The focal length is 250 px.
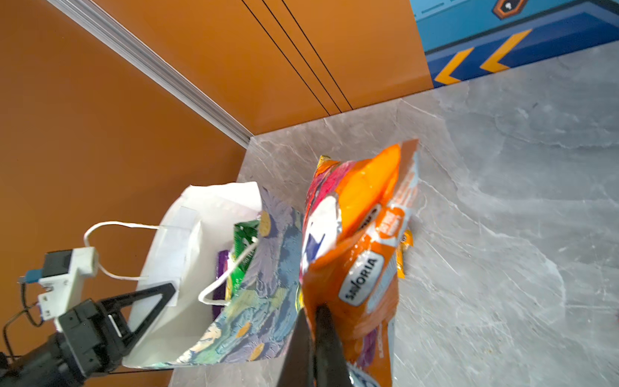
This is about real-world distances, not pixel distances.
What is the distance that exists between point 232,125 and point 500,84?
2.401 feet

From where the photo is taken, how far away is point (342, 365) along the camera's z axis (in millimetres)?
69

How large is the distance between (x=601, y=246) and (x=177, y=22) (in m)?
0.812

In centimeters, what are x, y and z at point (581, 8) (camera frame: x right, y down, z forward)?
(42.4, -26.8, 36.7)

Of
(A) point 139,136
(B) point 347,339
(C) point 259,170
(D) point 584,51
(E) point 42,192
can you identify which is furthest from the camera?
(C) point 259,170

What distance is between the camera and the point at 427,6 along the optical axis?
1.356ft

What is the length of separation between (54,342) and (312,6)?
1.893ft

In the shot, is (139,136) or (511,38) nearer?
(511,38)

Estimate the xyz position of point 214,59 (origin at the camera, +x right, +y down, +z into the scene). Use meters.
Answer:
(-0.240, -0.317, 0.625)

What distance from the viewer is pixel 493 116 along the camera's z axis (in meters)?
0.433

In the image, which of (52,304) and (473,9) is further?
(473,9)

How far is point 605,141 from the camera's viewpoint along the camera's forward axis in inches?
13.18

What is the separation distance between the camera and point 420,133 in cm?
50.5

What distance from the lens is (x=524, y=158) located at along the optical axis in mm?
383

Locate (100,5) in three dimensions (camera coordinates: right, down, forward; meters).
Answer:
(-0.470, -0.396, 0.552)

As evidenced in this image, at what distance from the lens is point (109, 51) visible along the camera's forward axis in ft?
1.961

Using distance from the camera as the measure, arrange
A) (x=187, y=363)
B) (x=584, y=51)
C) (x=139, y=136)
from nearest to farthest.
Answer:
(x=187, y=363), (x=584, y=51), (x=139, y=136)

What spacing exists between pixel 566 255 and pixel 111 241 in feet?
2.736

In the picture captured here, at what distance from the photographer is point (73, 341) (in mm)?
272

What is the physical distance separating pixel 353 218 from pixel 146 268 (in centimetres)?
37.2

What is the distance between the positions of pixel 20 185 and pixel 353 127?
0.688 m

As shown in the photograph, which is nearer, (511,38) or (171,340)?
(171,340)

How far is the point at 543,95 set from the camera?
1.314 ft
